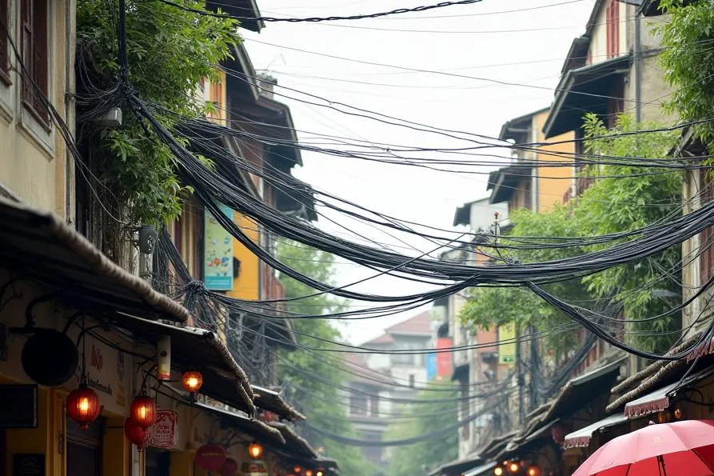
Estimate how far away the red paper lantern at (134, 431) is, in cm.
1582.0
